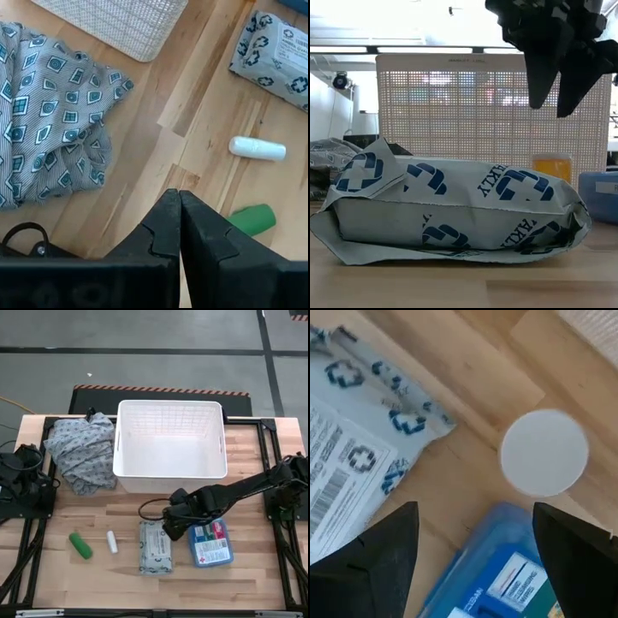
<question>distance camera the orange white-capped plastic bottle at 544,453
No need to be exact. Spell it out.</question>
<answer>fourteen centimetres</answer>
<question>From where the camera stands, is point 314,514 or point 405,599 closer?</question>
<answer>point 405,599</answer>
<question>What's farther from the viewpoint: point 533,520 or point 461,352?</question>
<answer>point 461,352</answer>
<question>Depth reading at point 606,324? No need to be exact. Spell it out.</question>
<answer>sixteen centimetres</answer>
